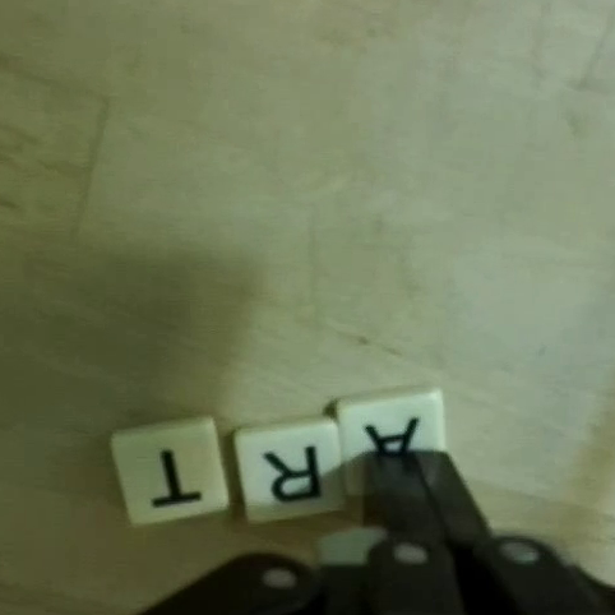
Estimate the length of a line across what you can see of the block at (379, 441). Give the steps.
Actual size ≈ 1.9 cm
Opposite edges: (342, 447), (444, 432)
Size in the image = √((444 - 342)² + (447 - 432)²) = 103 px
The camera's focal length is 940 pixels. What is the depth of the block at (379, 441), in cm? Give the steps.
Distance from the camera = focal length · actual size / size in the image = 940 · 1.9 / 103 = 17.3 cm
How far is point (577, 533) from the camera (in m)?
0.185
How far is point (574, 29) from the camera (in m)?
0.141
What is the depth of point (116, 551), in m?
0.180
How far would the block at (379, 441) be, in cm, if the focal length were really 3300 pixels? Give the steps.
Distance from the camera = focal length · actual size / size in the image = 3300 · 1.9 / 103 = 60.9 cm
